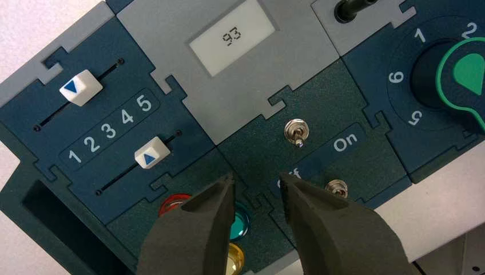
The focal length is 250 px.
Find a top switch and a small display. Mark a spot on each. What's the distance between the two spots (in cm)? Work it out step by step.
Top switch: at (81, 88), depth ~ 13.6 cm
Small display: at (245, 27), depth ~ 14.8 cm
Gap in the image plane ~ 9.9 cm
Depth gap = 14.8 - 13.6 = 1.2 cm
Distance = sqrt(gap in the image plane**2 + depth gap**2) = sqrt(9.9**2 + 1.2**2) = 10.0 cm
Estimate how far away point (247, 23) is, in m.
0.148
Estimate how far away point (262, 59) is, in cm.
15.3
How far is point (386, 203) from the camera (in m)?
0.278
